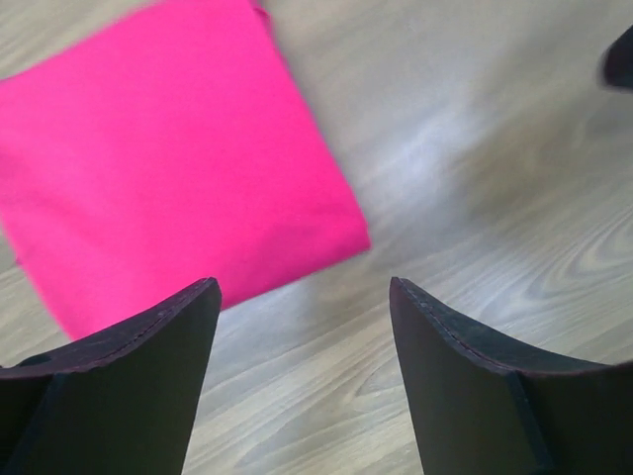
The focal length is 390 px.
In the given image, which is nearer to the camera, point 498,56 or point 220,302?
point 220,302

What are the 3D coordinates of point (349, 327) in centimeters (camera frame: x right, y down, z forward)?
(2.0, 5.6, 25.8)

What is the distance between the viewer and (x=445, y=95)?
25.0 cm

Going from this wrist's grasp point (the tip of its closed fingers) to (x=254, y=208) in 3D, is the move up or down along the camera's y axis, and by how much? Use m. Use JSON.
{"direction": "up", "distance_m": 0.038}

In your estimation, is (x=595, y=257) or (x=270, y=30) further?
(x=270, y=30)

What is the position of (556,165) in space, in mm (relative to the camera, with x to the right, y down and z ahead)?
(150, -49, 243)

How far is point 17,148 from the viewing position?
0.843ft

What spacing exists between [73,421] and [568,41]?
309 millimetres

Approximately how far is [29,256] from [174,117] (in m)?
0.133

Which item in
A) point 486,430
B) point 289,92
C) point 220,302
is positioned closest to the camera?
point 486,430

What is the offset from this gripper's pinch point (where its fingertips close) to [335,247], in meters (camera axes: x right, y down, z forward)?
(0.016, -0.013, 0.098)

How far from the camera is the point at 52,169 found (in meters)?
0.252

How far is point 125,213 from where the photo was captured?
24.4 cm

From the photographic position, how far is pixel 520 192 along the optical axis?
245 millimetres

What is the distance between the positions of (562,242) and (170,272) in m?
0.248

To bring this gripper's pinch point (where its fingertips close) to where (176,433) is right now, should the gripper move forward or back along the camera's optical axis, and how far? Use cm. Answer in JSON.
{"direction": "back", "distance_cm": 4.2}

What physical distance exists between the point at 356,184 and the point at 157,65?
0.152 metres

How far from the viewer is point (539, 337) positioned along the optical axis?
245mm

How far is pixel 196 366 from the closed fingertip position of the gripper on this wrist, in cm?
4.8

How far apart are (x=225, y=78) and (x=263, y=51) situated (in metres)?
0.030

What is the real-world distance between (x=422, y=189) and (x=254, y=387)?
175 mm

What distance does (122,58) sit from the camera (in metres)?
0.255

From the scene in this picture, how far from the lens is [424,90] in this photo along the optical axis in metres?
0.251

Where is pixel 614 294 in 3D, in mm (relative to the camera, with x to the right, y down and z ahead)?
(185, 32, 240)

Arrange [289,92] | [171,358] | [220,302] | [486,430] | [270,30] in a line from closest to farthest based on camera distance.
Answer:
[486,430] → [171,358] → [220,302] → [289,92] → [270,30]

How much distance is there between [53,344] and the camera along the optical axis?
0.922 feet

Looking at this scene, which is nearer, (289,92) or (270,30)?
(289,92)
